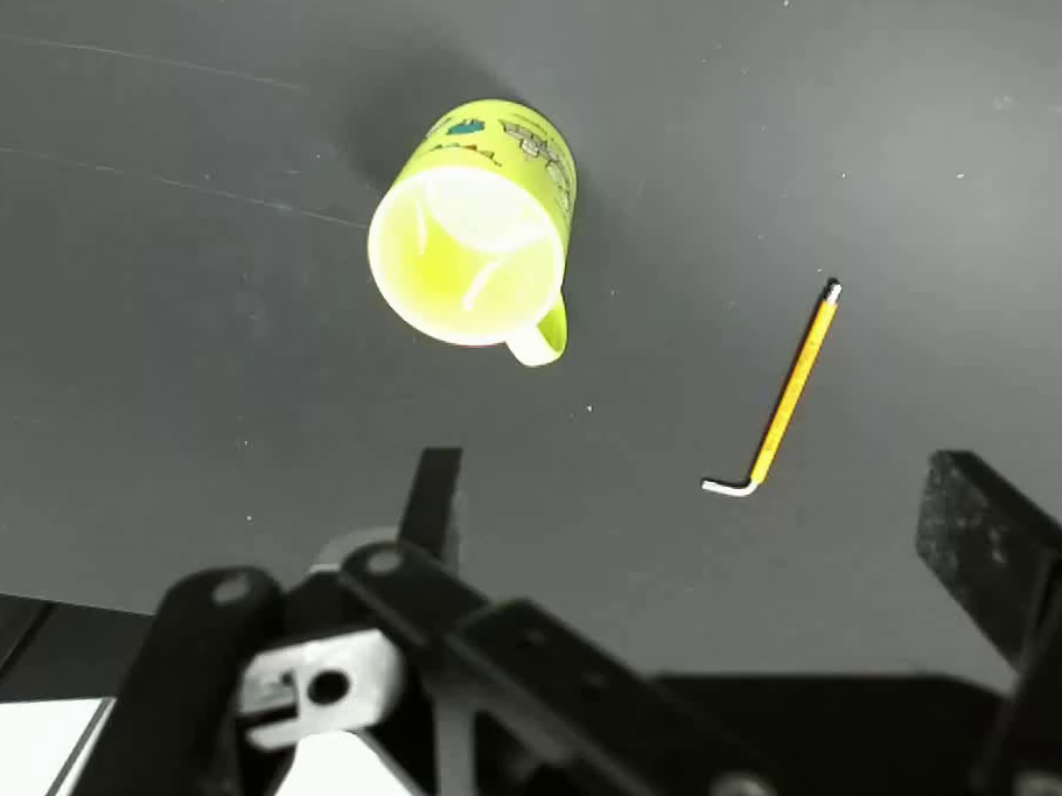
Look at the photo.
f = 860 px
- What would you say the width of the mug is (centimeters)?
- Approx. 8.3 centimetres
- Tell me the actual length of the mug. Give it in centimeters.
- Approx. 12.2 centimetres
